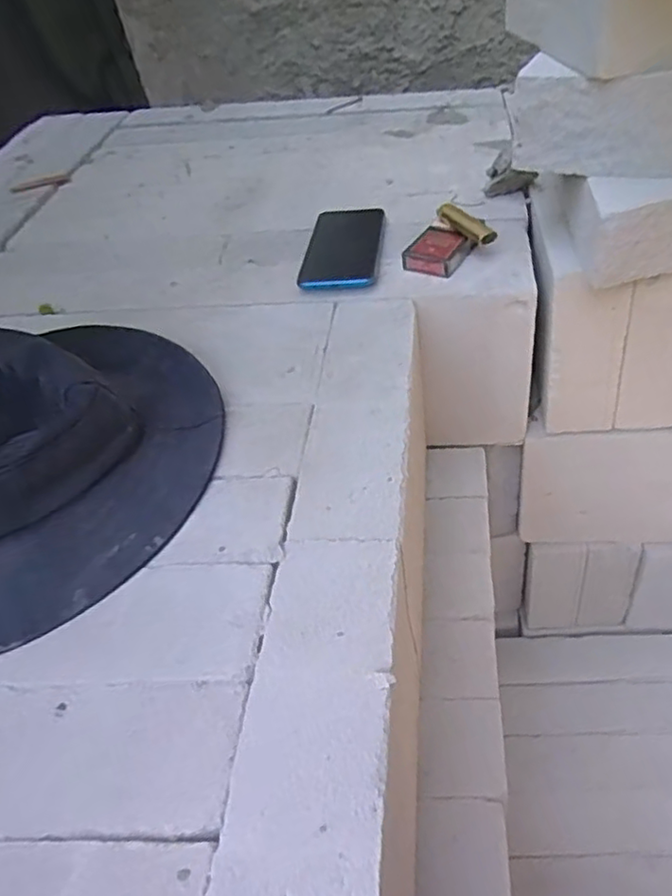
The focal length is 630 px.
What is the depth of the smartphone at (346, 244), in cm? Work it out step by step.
Opposite edges: (298, 286), (383, 211)
Actual span across the line of sight ≈ 11.9 cm
Span in the image = √((383 - 298)² + (286 - 211)²) = 113 px
Distance from the camera = focal length · actual span / span in the image = 630 · 11.9 / 113 = 66.3 cm
